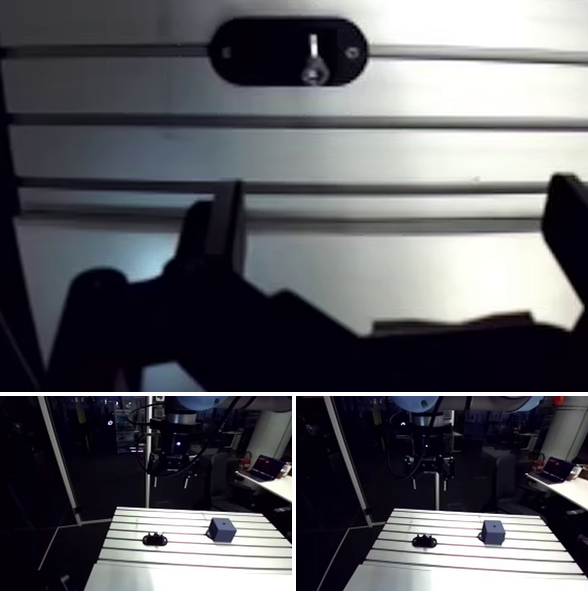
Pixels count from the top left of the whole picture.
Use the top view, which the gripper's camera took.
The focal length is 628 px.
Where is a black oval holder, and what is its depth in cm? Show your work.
Location: (251, 52)
Endpoints: (207, 52), (369, 52)
Apparent size = 369 - 207 = 162 px
True size: about 10.6 cm
Distance from the camera = focal length * true size / apparent size = 628 * 10.6 / 162 = 41.1 cm
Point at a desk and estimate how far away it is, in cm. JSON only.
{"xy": [415, 153], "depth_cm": 43.8}
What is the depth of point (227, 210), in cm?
14.9
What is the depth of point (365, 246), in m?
0.444
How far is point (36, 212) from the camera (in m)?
0.453
